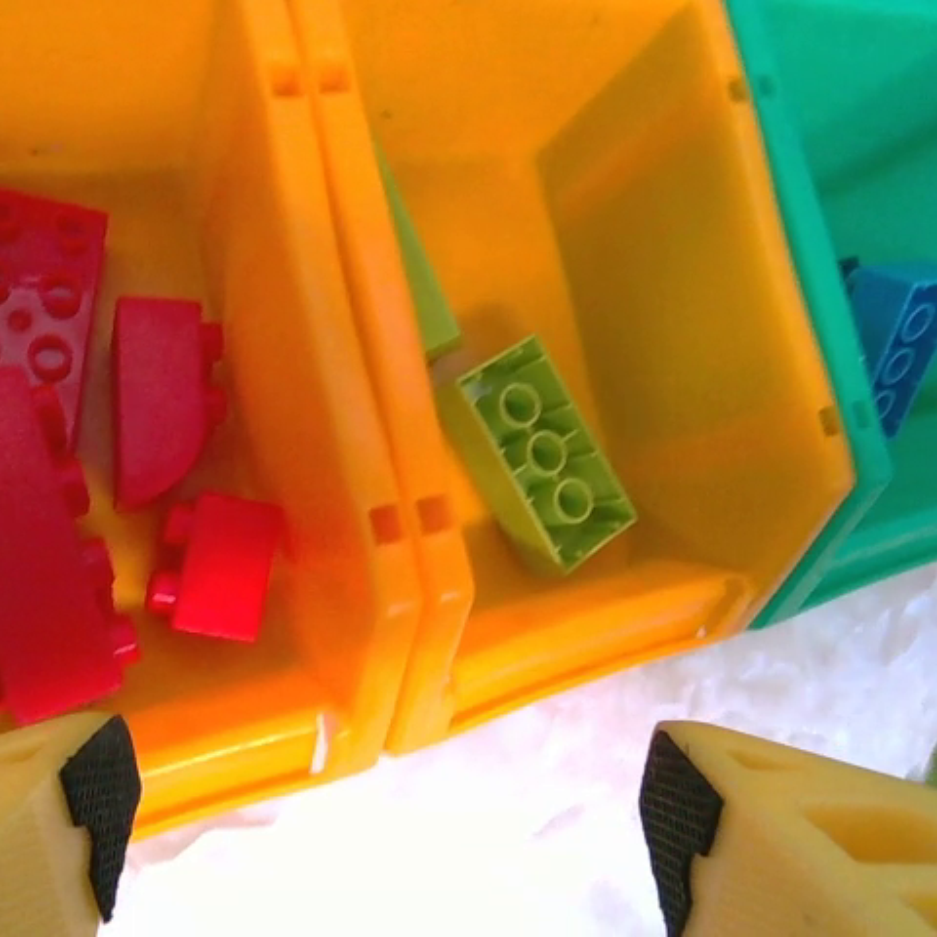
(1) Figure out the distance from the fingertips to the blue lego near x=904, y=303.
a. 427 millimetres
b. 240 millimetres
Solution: b
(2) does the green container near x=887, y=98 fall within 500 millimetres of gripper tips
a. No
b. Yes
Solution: b
